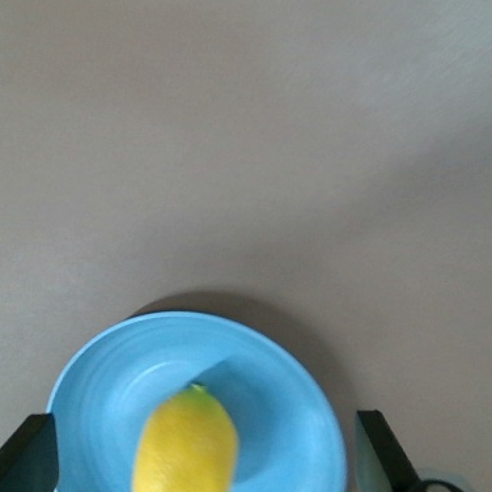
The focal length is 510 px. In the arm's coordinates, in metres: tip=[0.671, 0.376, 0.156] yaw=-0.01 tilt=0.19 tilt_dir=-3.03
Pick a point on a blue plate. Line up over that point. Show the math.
Blue plate: at (288, 488)
Where the gripper would land: (270, 294)
Offset right in the image ≈ 0.012 m
Offset up in the image ≈ -0.125 m
Image right, in the arm's axes = (cos(yaw), sin(yaw)) = (cos(-0.01), sin(-0.01)) = (1.000, -0.010)
Image up, in the arm's axes = (-sin(yaw), cos(yaw)) = (0.010, 1.000)
Move = offset right × image right + offset up × image up = 0.012 × (1.000, -0.010) + (-0.125) × (0.010, 1.000) = (0.011, -0.125) m
New position = tip + move = (0.671, 0.376) + (0.011, -0.125) = (0.682, 0.251) m
Length of the move = √(0.011² + (-0.125)²) = 0.125 m
Lined up before moving (within 0.02 m)? 0.125 ≥ 0.02, so no
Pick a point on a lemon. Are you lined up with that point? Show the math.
Lemon: at (187, 452)
Where the gripper would land: (270, 294)
Offset right in the image ≈ -0.040 m
Offset up in the image ≈ -0.079 m
Image right, in the arm's axes = (cos(yaw), sin(yaw)) = (cos(-0.01), sin(-0.01)) = (1.000, -0.010)
Image up, in the arm's axes = (-sin(yaw), cos(yaw)) = (0.010, 1.000)
Move = offset right × image right + offset up × image up = -0.040 × (1.000, -0.010) + (-0.079) × (0.010, 1.000) = (-0.041, -0.079) m
New position = tip + move = (0.671, 0.376) + (-0.041, -0.079) = (0.630, 0.297) m
Length of the move = √((-0.041)² + (-0.079)²) = 0.089 m
Lined up (within 0.02 m)? 0.089 ≥ 0.02, so no
